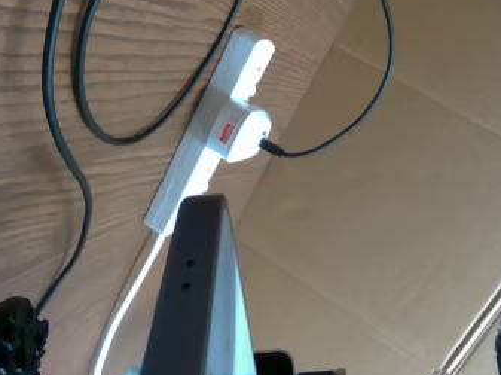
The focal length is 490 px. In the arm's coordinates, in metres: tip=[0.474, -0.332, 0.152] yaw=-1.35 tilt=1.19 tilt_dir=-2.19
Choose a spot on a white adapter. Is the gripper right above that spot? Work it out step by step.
White adapter: pixel (228, 128)
Going straight down, the gripper lands: left of the picture
Error right in the picture ≈ 0.116 m
Error up in the picture ≈ -0.274 m
Picture right, in the arm's axes = (cos(yaw), sin(yaw)) = (cos(-1.35), sin(-1.35)) = (0.219, -0.976)
Picture up, in the arm's axes = (-sin(yaw), cos(yaw)) = (0.976, 0.219)
Move = error right · picture right + error up · picture up = 0.116 · (0.219, -0.976) + (-0.274) · (0.976, 0.219) = (-0.242, -0.173) m
Target = tip + move = (0.474, -0.332) + (-0.242, -0.173) = (0.232, -0.505) m
Length of the move = √((-0.242)² + (-0.173)²) = 0.297 m
Lined up (within 0.02 m)? 0.297 ≥ 0.02, so no
